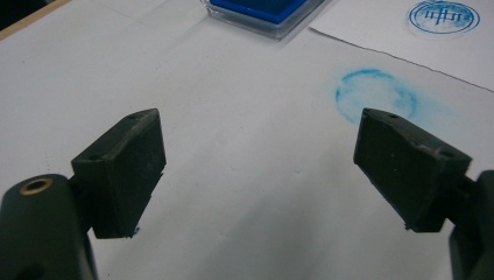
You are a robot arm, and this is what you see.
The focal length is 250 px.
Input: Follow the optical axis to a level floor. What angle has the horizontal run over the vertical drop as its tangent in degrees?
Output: 36°
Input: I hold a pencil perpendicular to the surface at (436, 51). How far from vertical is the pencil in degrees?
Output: 1°
